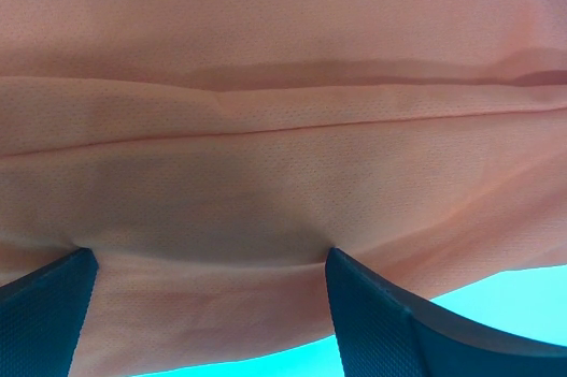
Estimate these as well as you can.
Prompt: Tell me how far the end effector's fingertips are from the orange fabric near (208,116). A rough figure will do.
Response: The orange fabric near (208,116) is 5 cm away.

